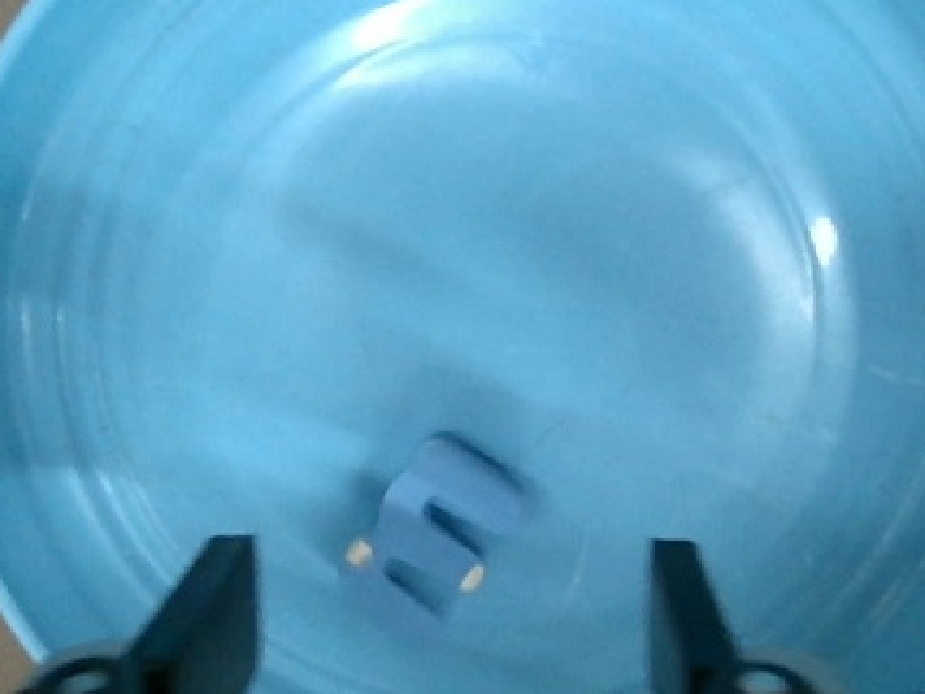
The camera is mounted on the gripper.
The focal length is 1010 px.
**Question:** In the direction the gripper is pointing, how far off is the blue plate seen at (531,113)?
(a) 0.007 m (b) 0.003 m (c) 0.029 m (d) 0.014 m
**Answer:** (c) 0.029 m

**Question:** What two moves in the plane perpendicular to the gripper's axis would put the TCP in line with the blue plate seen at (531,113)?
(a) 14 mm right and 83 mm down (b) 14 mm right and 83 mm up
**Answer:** (b) 14 mm right and 83 mm up

